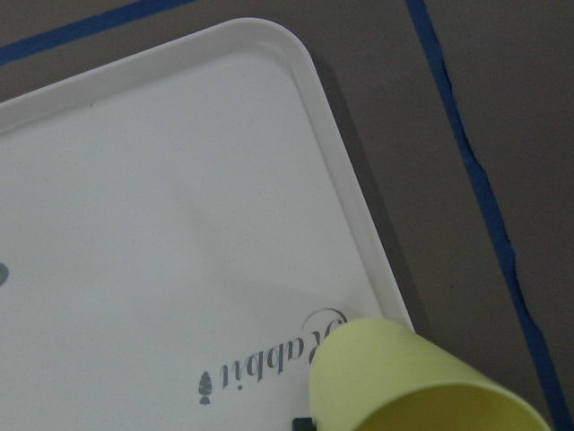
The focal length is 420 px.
Input: Work out how far pixel (334, 329) is from pixel (73, 391). [centimetres]
Output: 14.2 cm
Input: What's the range from the camera to pixel (90, 163) in centimetres?
Output: 22.4 cm
Input: What is the distance between pixel (327, 275) and pixel (127, 301), measured point to point in centimetres?
Output: 10.8 cm
Input: pixel (334, 329) further than 16 cm from cam
Output: yep
Input: How far is pixel (327, 275) from where the picture was taken in centimetres?
Output: 22.4 cm
